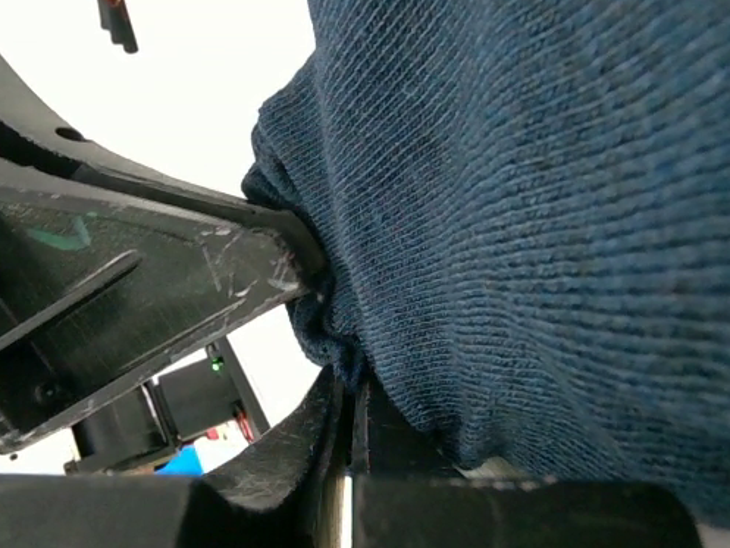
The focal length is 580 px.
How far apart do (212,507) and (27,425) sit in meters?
0.121

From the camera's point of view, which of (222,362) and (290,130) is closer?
(290,130)

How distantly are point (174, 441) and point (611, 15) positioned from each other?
50.1 cm

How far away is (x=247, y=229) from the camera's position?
0.387 feet

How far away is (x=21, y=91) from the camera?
0.162 meters

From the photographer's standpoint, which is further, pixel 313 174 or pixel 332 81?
pixel 313 174

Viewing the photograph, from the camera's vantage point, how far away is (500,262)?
72mm

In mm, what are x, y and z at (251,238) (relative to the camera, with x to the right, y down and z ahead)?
(-23, -7, 117)

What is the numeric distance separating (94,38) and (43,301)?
0.533m

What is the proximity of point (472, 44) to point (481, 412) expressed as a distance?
0.055 metres

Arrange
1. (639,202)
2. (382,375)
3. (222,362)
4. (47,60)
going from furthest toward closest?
1. (47,60)
2. (222,362)
3. (382,375)
4. (639,202)

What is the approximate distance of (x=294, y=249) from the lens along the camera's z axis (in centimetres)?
12.5

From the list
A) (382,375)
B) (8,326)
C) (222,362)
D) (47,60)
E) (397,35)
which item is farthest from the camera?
(47,60)

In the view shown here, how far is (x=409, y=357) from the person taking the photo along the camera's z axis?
0.107m

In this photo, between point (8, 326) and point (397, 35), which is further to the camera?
point (8, 326)

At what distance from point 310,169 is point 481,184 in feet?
0.187

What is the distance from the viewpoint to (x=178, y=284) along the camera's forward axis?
12.3 centimetres

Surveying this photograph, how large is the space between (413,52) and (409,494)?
6.4cm

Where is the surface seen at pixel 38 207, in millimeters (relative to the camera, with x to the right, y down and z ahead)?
(-68, -14, 121)

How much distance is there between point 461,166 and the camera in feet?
0.250

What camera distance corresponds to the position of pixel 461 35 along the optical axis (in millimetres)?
71

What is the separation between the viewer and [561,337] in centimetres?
6.4

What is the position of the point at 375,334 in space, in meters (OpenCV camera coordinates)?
(0.002, 0.012, 0.115)
